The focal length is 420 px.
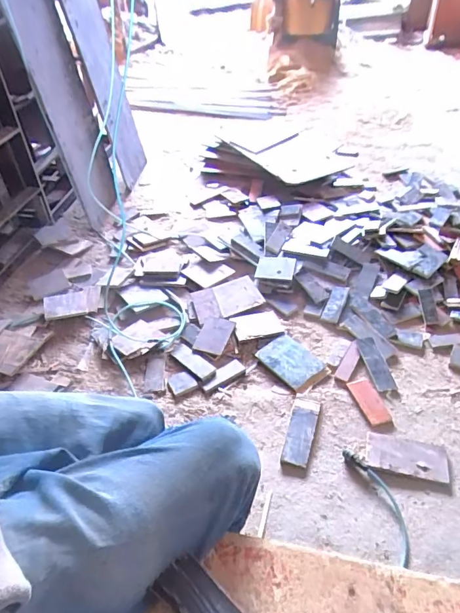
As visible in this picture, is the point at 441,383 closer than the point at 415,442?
No

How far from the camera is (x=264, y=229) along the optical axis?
1.899m

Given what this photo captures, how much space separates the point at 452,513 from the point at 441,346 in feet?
1.884

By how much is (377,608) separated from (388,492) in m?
0.781

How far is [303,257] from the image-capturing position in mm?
1777

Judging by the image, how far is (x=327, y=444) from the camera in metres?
1.216

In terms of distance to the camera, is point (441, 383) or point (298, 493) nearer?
point (298, 493)

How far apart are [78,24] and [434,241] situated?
158.9 centimetres

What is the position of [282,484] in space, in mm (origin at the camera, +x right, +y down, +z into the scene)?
(139, 477, 1132)

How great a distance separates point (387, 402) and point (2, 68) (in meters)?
1.760

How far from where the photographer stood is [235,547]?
1.440 feet

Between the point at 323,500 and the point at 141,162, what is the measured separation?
72.29 inches

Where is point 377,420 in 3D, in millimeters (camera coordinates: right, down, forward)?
(437, 337, 1256)

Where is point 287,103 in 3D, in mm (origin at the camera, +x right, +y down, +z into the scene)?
(362, -1265, 2646)

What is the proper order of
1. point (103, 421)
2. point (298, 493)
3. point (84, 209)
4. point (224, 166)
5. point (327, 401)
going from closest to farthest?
point (103, 421) < point (298, 493) < point (327, 401) < point (84, 209) < point (224, 166)

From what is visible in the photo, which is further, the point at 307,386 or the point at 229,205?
the point at 229,205

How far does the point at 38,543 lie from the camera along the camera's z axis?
0.356 metres

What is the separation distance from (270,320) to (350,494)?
65.8 centimetres

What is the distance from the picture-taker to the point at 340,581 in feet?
1.356

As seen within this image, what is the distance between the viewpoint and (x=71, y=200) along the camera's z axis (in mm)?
2024

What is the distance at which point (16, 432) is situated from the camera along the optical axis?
50.2 cm

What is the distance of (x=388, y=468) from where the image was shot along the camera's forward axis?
1145 millimetres

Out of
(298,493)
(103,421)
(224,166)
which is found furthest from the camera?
(224,166)
